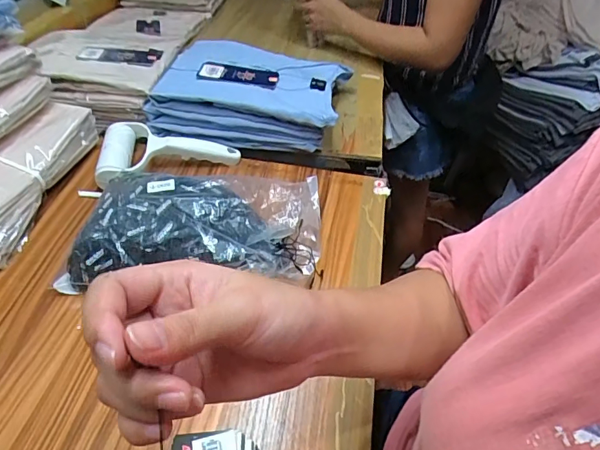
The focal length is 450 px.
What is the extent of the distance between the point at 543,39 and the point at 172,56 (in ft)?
4.120

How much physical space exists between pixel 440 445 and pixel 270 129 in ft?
1.574

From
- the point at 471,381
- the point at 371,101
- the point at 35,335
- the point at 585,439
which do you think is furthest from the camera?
the point at 371,101

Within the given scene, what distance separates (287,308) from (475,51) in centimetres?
88.5

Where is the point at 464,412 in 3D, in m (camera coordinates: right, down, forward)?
(0.092, 0.105, 0.252)

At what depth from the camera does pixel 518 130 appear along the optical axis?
4.843 feet

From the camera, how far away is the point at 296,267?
1.592ft

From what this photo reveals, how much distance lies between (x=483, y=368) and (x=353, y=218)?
0.350 m

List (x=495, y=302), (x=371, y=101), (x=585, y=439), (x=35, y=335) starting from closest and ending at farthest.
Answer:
(x=585, y=439)
(x=495, y=302)
(x=35, y=335)
(x=371, y=101)

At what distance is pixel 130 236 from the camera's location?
0.460 m

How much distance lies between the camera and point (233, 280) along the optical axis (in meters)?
0.209

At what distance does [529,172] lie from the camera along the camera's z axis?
1487 millimetres

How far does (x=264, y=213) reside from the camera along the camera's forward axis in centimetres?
52.0

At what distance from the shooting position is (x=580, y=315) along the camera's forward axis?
8.42 inches

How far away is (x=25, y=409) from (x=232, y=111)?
0.433 meters

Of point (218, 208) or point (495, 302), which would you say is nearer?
point (495, 302)

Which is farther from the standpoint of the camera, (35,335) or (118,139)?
(118,139)

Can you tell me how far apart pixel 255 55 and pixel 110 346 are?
64.6 centimetres

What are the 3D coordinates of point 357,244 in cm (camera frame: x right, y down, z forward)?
(7.0, 2.4, 55.5)

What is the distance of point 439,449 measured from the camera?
10.22 inches

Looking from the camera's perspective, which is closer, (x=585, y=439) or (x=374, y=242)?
(x=585, y=439)

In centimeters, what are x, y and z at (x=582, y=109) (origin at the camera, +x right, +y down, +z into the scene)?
(83.4, -34.1, 134.6)

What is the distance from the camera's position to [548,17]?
1.470 m
